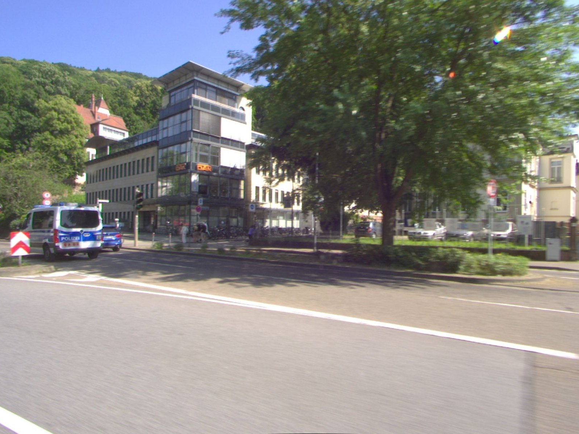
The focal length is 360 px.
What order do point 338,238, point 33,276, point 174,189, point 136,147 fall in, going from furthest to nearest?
point 136,147 → point 174,189 → point 338,238 → point 33,276

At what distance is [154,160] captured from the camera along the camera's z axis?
153ft

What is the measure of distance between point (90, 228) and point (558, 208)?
157 ft

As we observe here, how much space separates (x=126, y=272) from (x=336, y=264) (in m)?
7.49

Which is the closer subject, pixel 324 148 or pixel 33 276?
pixel 33 276

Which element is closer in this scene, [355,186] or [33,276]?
[33,276]

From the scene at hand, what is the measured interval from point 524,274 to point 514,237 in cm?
841

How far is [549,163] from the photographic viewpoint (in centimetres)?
4166

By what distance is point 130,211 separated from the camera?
5025cm

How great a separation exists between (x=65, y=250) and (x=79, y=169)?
73.8 metres

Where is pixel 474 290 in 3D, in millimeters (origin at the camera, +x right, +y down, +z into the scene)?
(5004, 1895, 9258)

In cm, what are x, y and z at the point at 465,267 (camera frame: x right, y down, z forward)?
(606, 167, 1184)

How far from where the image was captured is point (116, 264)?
14276 millimetres

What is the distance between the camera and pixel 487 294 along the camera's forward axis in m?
8.56

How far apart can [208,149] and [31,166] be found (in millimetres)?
18116

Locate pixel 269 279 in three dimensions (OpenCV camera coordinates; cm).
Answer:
(-58, 180, 1071)

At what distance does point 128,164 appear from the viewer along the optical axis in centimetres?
5158

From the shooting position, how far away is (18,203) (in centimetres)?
3730

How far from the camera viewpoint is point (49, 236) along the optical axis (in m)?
15.9

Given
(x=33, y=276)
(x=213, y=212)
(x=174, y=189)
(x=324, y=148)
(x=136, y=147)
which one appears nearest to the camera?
(x=33, y=276)

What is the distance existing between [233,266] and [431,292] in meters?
8.04

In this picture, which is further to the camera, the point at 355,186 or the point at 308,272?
the point at 355,186

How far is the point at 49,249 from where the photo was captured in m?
16.0
